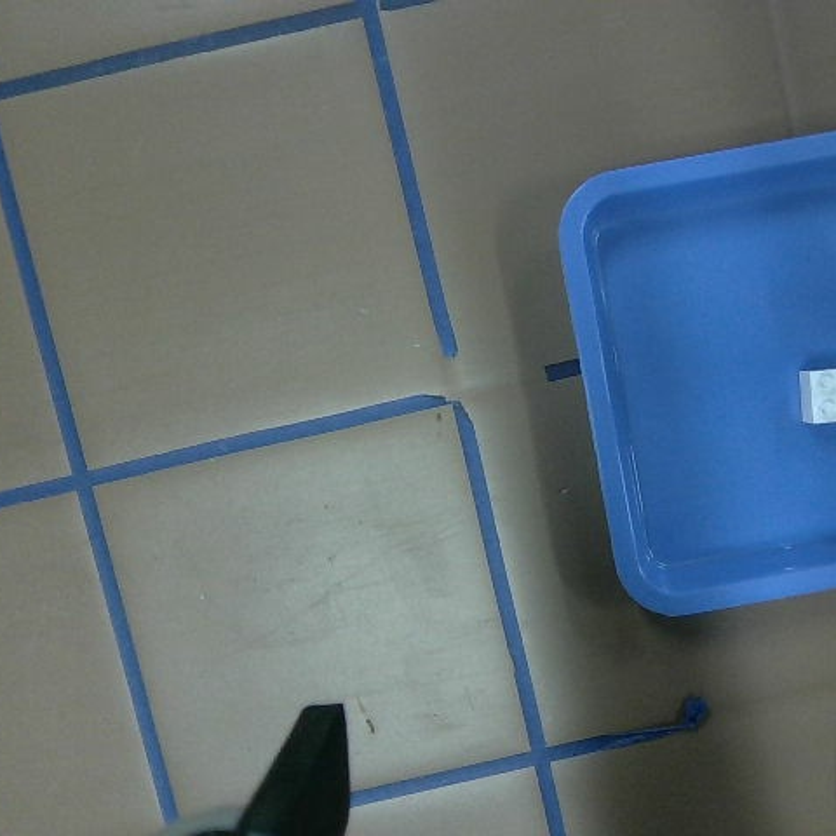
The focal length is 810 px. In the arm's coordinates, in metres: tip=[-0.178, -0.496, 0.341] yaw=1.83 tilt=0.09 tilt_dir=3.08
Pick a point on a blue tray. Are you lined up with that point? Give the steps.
Blue tray: at (727, 270)
Where the gripper would land: (545, 498)
Gap right in the picture ~ 0.115 m
Gap up in the picture ~ 0.139 m
Picture right, in the arm's axes = (cos(yaw), sin(yaw)) = (cos(1.83), sin(1.83)) = (-0.256, 0.967)
Picture up, in the arm's axes = (-sin(yaw), cos(yaw)) = (-0.967, -0.256)
Move = gap right * picture right + gap up * picture up = 0.115 * (-0.256, 0.967) + 0.139 * (-0.967, -0.256) = (-0.164, 0.076) m
New position = tip + move = (-0.178, -0.496) + (-0.164, 0.076) = (-0.342, -0.420) m
Length of the move = sqrt((-0.164)**2 + 0.076**2) = 0.181 m
Lined up (within 0.02 m)? 0.181 >= 0.02, so no
